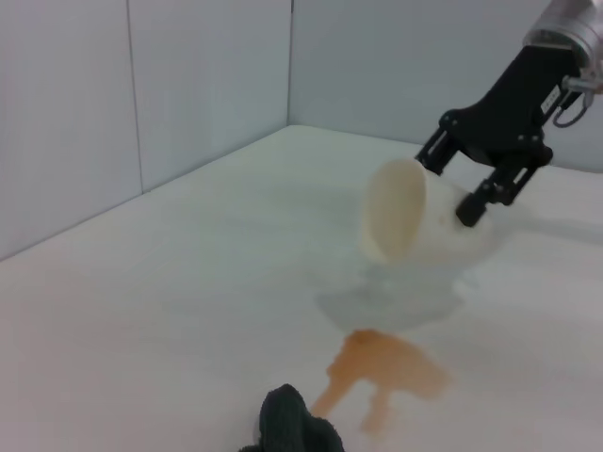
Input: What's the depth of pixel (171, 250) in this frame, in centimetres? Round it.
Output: The camera is 55 cm from pixel (171, 250).
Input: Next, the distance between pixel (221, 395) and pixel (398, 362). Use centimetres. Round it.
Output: That's roughly 13 cm.
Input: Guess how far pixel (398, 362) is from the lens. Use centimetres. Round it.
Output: That's 42 cm.
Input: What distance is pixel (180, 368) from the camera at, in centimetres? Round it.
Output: Its depth is about 40 cm.
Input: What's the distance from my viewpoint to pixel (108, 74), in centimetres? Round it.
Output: Roughly 58 cm.
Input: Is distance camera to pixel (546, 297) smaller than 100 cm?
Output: yes
